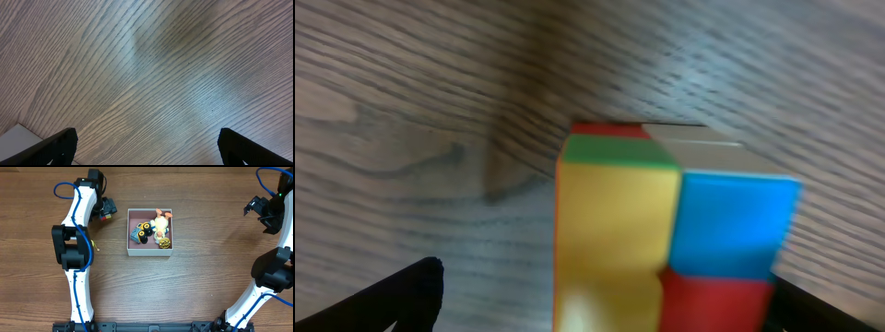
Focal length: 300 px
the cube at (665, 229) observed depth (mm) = 63
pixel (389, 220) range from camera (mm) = 120
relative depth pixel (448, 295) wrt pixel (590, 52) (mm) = 32
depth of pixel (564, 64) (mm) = 101
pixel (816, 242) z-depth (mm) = 122
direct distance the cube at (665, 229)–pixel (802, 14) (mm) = 88
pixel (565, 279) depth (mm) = 67
